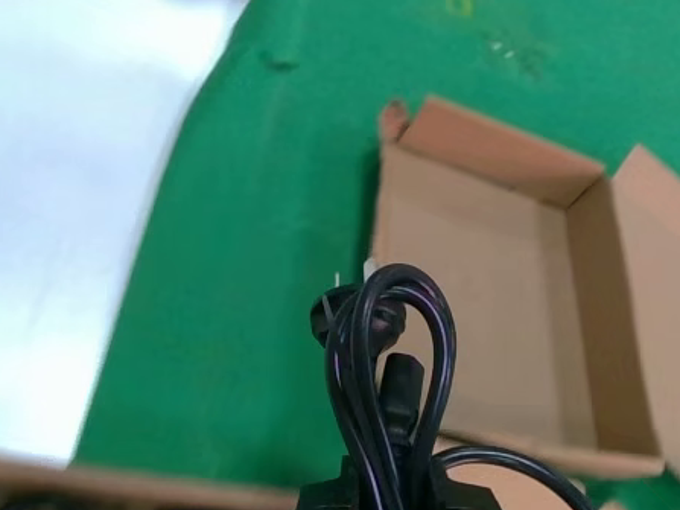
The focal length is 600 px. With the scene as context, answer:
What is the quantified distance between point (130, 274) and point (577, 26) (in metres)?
0.606

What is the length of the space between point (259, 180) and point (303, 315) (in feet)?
0.345

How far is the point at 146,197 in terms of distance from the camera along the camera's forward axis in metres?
0.390

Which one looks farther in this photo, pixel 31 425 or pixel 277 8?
pixel 277 8

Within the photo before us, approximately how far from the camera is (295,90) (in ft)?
1.582

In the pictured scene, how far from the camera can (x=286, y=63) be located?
47.2 cm

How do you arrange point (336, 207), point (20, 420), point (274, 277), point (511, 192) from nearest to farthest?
point (20, 420), point (274, 277), point (336, 207), point (511, 192)

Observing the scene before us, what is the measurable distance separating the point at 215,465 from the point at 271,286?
4.61 inches

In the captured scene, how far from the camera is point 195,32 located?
0.474 metres

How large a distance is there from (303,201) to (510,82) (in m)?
0.292

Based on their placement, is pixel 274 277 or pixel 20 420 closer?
pixel 20 420

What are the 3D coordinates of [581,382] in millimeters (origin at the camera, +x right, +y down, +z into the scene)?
(186, 98, 451)

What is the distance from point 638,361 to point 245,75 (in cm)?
35.8

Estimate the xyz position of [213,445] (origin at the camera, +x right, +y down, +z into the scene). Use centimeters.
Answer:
(-7.0, 10.6, 33.2)

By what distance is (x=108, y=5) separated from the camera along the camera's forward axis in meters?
0.454

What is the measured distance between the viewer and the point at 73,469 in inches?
9.88

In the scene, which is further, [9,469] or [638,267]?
[638,267]

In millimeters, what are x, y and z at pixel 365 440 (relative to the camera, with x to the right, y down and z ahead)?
(6, 44, 142)

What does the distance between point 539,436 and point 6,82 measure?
1.415 ft

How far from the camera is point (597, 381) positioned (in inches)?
17.60

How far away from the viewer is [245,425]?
34.4 centimetres

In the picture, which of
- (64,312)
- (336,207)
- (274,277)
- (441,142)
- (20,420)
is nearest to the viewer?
(20,420)

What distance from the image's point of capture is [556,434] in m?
0.420
